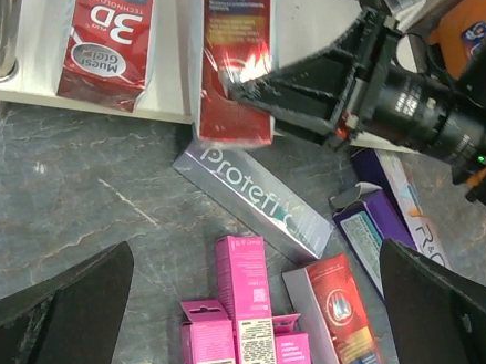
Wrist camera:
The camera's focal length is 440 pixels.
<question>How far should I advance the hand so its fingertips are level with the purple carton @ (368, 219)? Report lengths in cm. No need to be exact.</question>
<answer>About 20 centimeters, forward only.</answer>
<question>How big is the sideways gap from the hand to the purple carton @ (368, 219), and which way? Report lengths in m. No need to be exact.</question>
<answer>Roughly 0.12 meters right for the purple carton @ (368, 219).</answer>
